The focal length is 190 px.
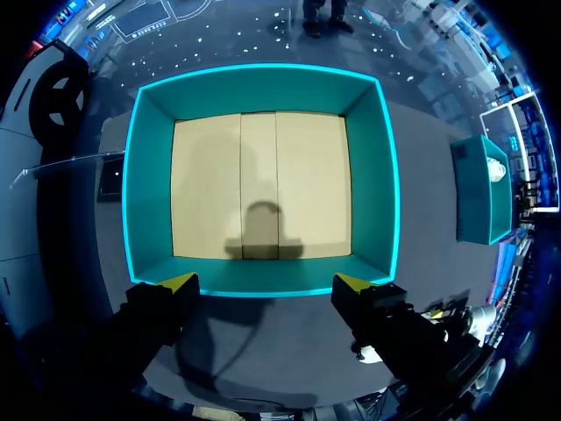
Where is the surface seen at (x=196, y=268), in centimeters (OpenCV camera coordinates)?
(-12.3, 9.4, 26.9)

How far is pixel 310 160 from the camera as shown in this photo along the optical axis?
0.333 meters

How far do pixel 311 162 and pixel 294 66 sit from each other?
7.04 inches

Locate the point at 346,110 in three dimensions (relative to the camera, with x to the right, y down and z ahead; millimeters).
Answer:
(144, -197, 312)

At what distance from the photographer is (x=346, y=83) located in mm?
222

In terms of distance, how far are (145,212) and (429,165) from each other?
63.2 centimetres

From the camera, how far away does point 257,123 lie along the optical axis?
1.071 ft

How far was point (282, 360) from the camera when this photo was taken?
0.343 metres

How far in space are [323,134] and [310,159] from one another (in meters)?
0.059

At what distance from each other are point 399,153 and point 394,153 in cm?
19.9

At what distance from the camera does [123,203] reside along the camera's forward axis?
0.193 metres

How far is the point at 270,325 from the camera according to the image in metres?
0.341

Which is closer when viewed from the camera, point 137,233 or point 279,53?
point 137,233

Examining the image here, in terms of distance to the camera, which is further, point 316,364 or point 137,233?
point 316,364

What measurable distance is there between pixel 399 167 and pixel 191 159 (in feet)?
1.457

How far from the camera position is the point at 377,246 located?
24.8 centimetres

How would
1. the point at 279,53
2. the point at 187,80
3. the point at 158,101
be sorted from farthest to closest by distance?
the point at 279,53
the point at 158,101
the point at 187,80

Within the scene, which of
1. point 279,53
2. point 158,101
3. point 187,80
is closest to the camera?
point 187,80

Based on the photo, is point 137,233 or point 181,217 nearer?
point 137,233

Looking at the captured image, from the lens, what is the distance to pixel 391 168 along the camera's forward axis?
0.207 metres

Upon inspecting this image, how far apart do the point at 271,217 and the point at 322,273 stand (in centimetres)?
13.5

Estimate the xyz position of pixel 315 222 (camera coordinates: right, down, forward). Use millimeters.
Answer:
(75, 23, 336)

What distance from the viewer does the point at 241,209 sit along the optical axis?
0.331m
